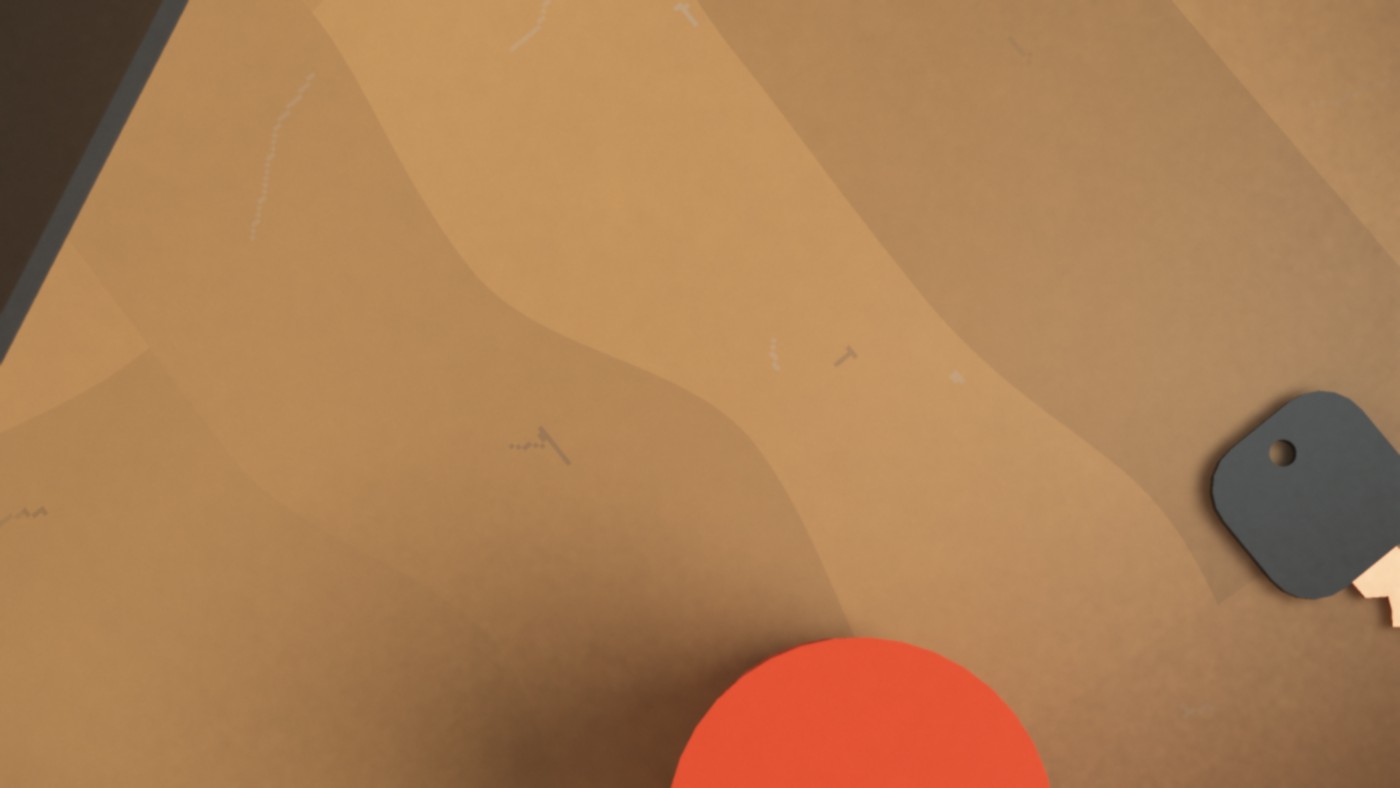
depth at the spot at pixel (23, 147): 29.5cm
camera depth of the key at (1316, 501): 46.4cm
depth at the spot at pixel (1050, 775): 46.6cm
